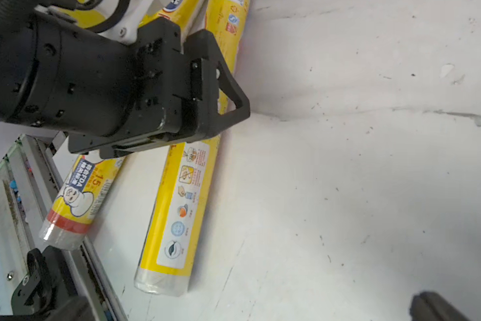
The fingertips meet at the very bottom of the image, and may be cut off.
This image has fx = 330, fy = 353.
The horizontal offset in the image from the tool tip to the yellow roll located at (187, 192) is 5.0cm to the left.
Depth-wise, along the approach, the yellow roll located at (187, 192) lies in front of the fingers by 14.4cm.
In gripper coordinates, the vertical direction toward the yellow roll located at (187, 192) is down.
